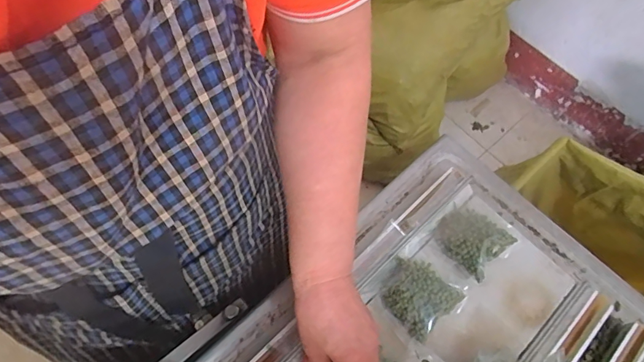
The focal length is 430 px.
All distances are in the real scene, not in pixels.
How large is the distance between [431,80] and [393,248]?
80.7 centimetres

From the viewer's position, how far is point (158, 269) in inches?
14.21

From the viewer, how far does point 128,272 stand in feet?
1.181

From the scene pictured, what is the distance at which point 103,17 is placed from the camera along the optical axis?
157 millimetres

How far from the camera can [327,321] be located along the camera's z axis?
15.04 inches

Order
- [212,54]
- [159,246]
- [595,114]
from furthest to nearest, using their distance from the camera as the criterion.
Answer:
[595,114] > [159,246] > [212,54]

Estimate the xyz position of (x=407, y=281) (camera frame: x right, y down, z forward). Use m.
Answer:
(0.098, 0.115, 0.485)

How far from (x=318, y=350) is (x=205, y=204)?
6.58 inches

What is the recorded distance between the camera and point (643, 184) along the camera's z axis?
0.756m

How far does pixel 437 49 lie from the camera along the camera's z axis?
1.182 meters

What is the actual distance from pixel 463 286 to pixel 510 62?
1550 mm

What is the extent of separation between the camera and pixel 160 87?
225 millimetres

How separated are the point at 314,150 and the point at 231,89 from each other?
0.394ft

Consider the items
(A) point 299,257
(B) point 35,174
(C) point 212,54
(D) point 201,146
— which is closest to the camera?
(B) point 35,174

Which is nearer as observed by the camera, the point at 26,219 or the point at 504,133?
the point at 26,219

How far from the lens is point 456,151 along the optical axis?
0.622 meters

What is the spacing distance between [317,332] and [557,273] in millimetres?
338

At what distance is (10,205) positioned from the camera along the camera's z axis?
193mm

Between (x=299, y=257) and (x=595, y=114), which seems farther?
(x=595, y=114)

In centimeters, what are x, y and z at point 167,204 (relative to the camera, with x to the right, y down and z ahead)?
(-9.7, 1.5, 27.8)

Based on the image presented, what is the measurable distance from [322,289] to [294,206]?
79mm

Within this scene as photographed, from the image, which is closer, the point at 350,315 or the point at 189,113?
the point at 189,113

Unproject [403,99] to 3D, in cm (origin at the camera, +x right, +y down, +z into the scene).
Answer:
(23.0, -23.0, 121.6)
